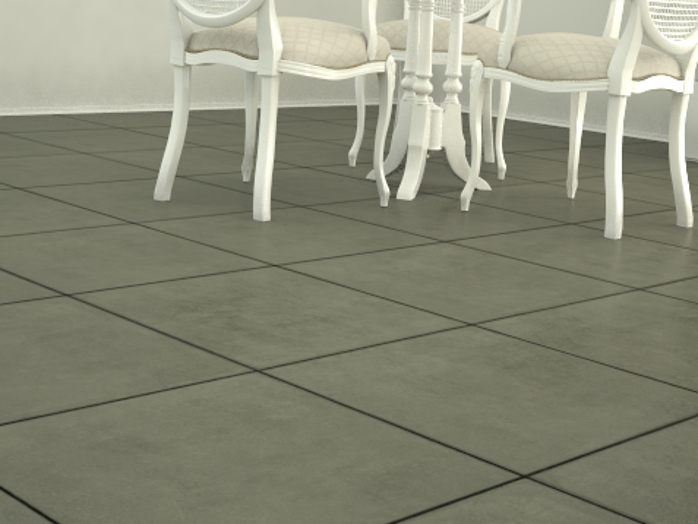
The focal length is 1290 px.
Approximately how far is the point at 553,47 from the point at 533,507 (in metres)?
2.28

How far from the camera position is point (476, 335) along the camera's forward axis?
2632mm

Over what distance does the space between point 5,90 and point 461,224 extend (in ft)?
9.26

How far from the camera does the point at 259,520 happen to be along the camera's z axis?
1.70 meters

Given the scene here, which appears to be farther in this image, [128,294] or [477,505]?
[128,294]

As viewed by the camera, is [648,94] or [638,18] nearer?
[638,18]

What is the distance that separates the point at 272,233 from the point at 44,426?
161 centimetres

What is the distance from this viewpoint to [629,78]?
3.72 meters

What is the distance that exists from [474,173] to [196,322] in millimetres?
1647

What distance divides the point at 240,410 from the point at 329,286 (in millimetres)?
896

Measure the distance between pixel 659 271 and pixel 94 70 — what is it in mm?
3553

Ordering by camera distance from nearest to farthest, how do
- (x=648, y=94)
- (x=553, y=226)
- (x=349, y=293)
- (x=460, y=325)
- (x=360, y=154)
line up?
(x=460, y=325) → (x=349, y=293) → (x=553, y=226) → (x=360, y=154) → (x=648, y=94)

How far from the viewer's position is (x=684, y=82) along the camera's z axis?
12.9 ft

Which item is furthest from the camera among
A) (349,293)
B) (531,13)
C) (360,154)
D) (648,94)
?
(531,13)

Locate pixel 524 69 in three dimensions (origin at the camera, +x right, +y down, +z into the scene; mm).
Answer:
(527, -573, 3842)

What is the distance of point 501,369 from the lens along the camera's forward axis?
242cm

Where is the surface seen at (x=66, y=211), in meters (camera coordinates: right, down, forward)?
(-0.80, -0.14, 3.64)

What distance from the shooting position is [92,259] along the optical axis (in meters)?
3.07

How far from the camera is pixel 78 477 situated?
70.4 inches

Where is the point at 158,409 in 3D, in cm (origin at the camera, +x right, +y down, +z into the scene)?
(-30, 23, 208)

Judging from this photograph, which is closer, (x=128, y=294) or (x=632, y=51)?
(x=128, y=294)

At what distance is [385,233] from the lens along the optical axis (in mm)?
3629

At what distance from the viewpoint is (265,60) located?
11.9 feet
